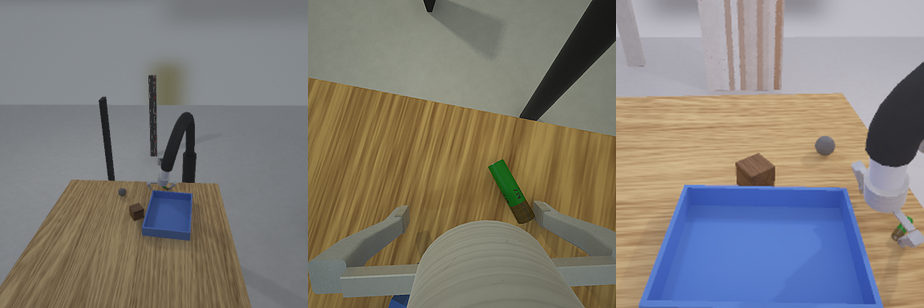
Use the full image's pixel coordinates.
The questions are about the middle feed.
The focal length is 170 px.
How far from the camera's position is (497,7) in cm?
104.4

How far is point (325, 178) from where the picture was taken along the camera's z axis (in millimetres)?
163

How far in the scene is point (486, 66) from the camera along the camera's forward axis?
0.999 meters

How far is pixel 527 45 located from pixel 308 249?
4.010ft

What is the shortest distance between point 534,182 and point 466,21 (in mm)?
1254

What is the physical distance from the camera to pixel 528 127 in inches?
5.83

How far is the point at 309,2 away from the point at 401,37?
2.607 ft

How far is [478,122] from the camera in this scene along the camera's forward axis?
0.504 feet

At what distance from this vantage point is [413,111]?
162 mm

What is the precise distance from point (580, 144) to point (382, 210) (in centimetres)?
18.2

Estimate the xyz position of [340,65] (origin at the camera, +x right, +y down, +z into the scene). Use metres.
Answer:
(-0.808, -0.589, 1.117)

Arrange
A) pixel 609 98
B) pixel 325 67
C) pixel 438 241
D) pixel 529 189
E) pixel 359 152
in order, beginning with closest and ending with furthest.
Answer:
pixel 438 241 < pixel 529 189 < pixel 359 152 < pixel 609 98 < pixel 325 67

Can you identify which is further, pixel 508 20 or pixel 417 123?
pixel 508 20

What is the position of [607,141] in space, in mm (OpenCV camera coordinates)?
(120, -11, 139)

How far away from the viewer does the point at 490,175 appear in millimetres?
146

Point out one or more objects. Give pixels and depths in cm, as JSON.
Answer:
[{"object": "battery", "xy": [511, 192], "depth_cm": 12.9}]

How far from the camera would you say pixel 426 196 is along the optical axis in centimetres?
15.0

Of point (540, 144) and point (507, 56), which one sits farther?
point (507, 56)
